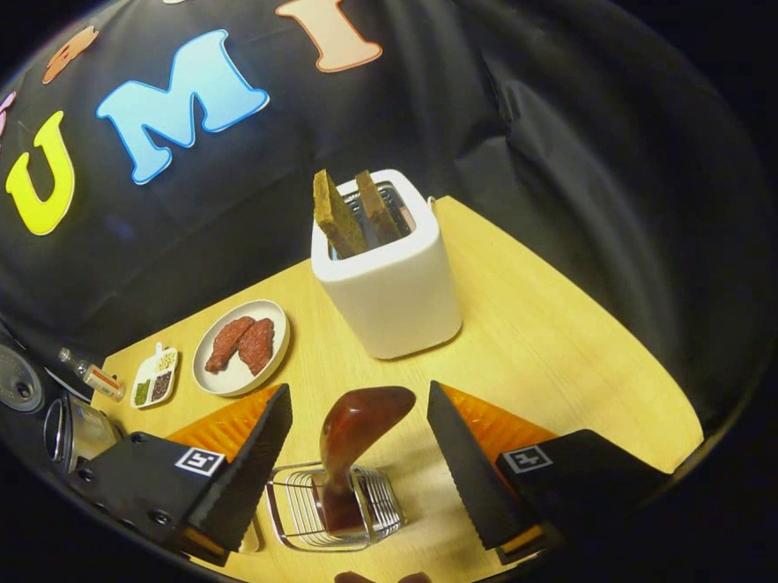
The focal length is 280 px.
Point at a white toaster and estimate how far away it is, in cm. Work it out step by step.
Pixel: (389, 286)
Edges: (322, 285), (443, 245)
Size in the image = sqrt((443 - 322)**2 + (285 - 245)**2) = 127 px
Real size ~ 11.2 cm
Depth = focal length * real size / size in the image = 280 * 11.2 / 127 = 24.7 cm
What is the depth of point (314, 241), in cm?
28.4
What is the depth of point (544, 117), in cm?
47.5
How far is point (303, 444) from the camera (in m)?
0.26
